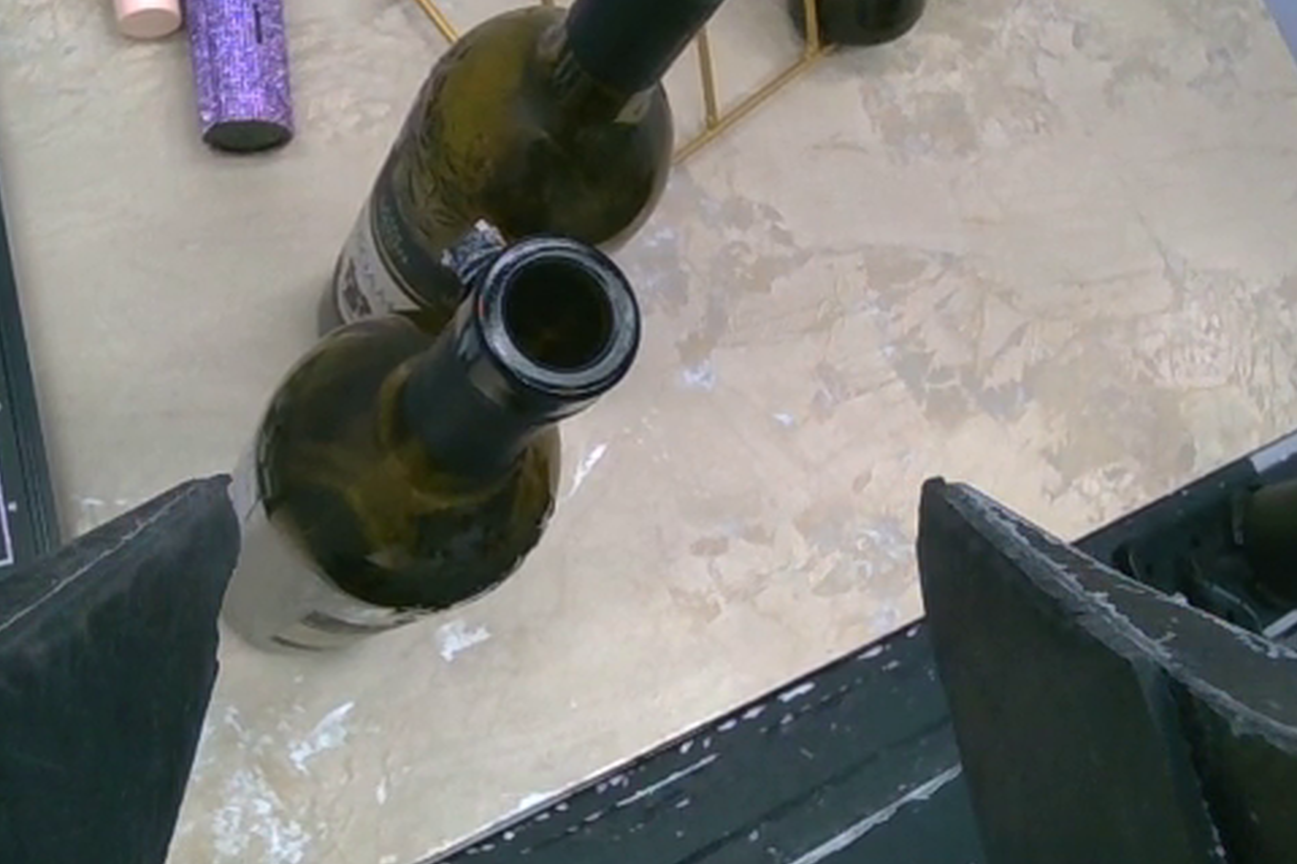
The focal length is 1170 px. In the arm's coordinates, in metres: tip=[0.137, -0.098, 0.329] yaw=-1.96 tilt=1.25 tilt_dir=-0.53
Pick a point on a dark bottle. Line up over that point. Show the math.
Dark bottle: pixel (407, 461)
Where the gripper would land: (358, 620)
Error right in the image ≈ 0.000 m
Error up in the image ≈ 0.028 m
Image right, in the arm's axes = (cos(yaw), sin(yaw)) = (cos(-1.96), sin(-1.96)) = (-0.379, -0.925)
Image up, in the arm's axes = (-sin(yaw), cos(yaw)) = (0.925, -0.379)
Move = error right * image right + error up * image up = 0.000 * (-0.379, -0.925) + 0.028 * (0.925, -0.379) = (0.026, -0.011) m
New position = tip + move = (0.137, -0.098) + (0.026, -0.011) = (0.163, -0.109) m
Length of the move = sqrt(0.026^2 + (-0.011)^2) = 0.028 m
Lined up before the move (within 0.02 m)? 0.028 >= 0.02, so no
